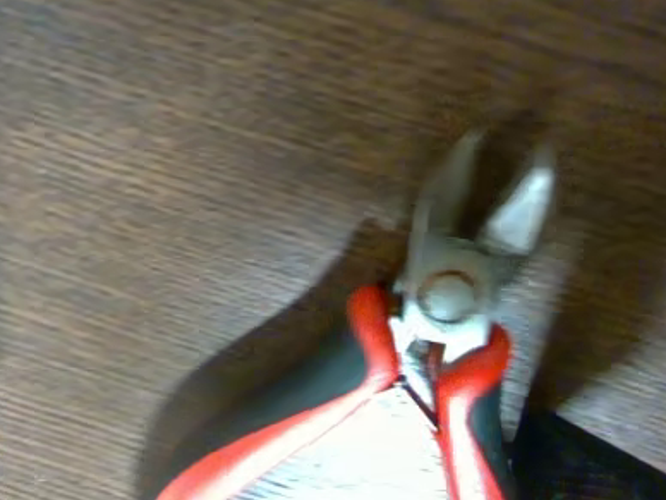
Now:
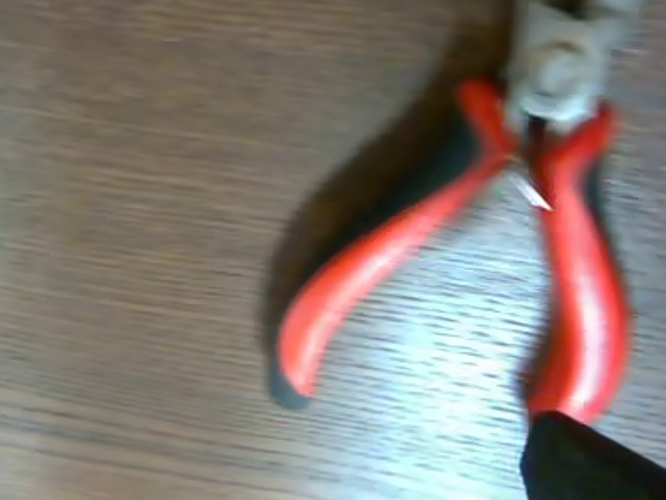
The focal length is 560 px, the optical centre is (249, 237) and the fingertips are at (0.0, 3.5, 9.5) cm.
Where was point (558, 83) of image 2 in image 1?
[452, 311]
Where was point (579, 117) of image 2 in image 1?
[471, 344]
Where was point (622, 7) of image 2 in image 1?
[519, 247]
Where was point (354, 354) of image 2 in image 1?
out of view
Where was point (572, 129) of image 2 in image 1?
[463, 355]
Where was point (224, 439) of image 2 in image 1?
out of view
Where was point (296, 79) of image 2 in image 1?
[174, 239]
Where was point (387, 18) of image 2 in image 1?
[280, 198]
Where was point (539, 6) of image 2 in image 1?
[436, 233]
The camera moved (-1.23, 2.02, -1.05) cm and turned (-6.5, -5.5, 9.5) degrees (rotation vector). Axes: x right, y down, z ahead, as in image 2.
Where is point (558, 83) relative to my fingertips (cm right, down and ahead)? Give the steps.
In image 1: (452, 311)
Lens distortion: small
Without the rotation = (452, 311) rotated by (6.5, 5.5, -9.5) degrees = (518, 209)
Disparity in y = 209 - 83 = 126 px
Pixels from centre = 209 - 237 = -28 px
Depth = (focal length * move down - pixels from centre * move ahead) / disparity = (560 * 2.02 - (-28) * (-1.05)) / 126 = (1131.2 - 29.4) / 126 = 1101.8 / 126 = 8.7 cm
Right of the camera = (x - centre x) * depth / focal length = (558 - 249) * 8.7 / 560 = 4.8 cm
Down from the camera = (y - centre y) * depth / focal length = (83 - 237) * 8.7 / 560 = -2.4 cm
Offset = (right, down, depth) - fingertips = (4.8, -2.4, 8.7) - (0.0, 3.5, 9.5) = (4.8, -5.9, -0.8) cm
Is that point where the fingertips would close? no
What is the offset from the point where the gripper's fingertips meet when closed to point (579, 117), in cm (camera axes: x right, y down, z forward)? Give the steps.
In image 1: (471, 344)
Lens distortion: small
Without the rotation = (471, 344) rotated by (6.5, 5.5, -9.5) degrees = (543, 239)
Disparity in y = 239 - 117 = 122 px
Pixels from centre = 239 - 237 = 2 px
Depth = (focal length * move down - pixels from centre * move ahead) / disparity = (560 * 2.02 - 2 * (-1.05)) / 122 = (1131.2 - (-2.1)) / 122 = 1133.3 / 122 = 9.3 cm
Right of the camera = (x - centre x) * depth / focal length = (579 - 249) * 9.3 / 560 = 5.5 cm
Down from the camera = (y - centre y) * depth / focal length = (117 - 237) * 9.3 / 560 = -2.0 cm
Offset = (right, down, depth) - fingertips = (5.5, -2.0, 9.3) - (0.0, 3.5, 9.5) = (5.5, -5.5, -0.2) cm
Is that point where the fingertips would close? no
